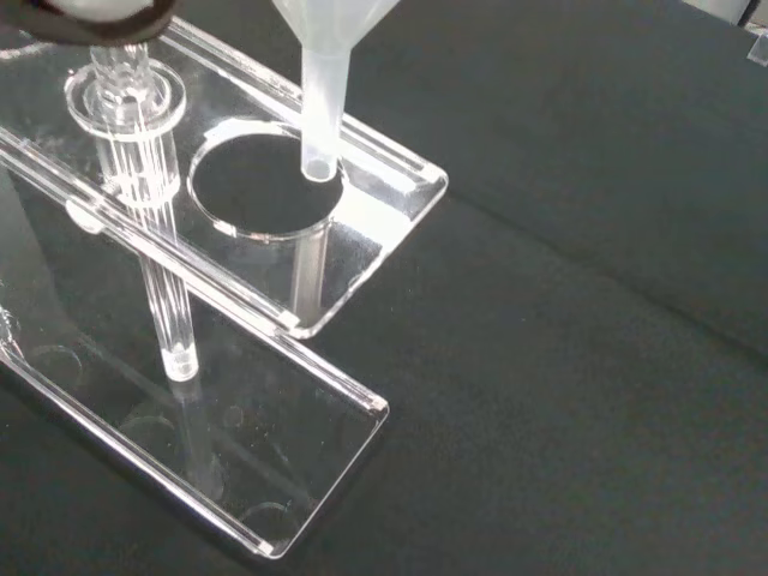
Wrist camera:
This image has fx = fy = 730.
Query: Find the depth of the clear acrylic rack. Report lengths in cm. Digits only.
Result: 20.6
